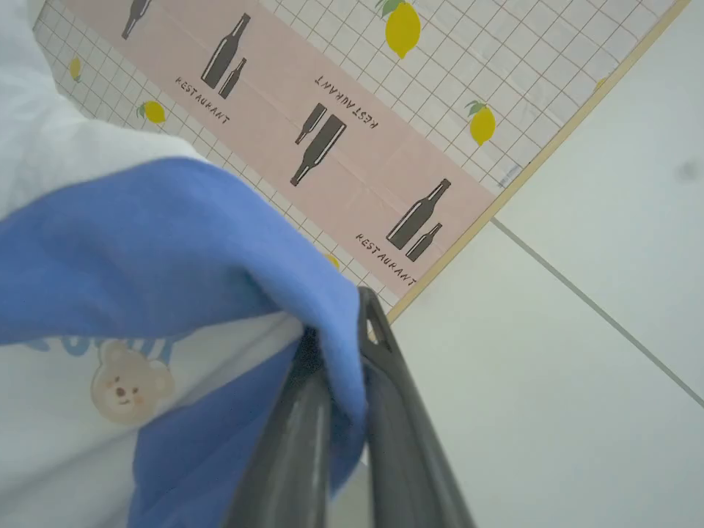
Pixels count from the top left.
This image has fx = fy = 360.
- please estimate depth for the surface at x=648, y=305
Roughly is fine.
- ~91 centimeters.
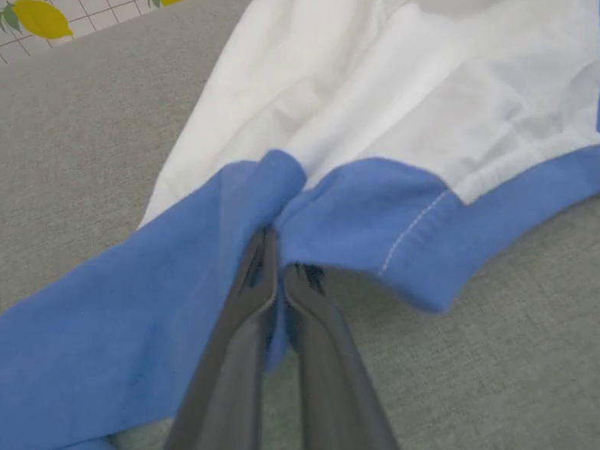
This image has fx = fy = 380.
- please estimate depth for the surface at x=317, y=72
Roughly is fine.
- ~20 centimeters.
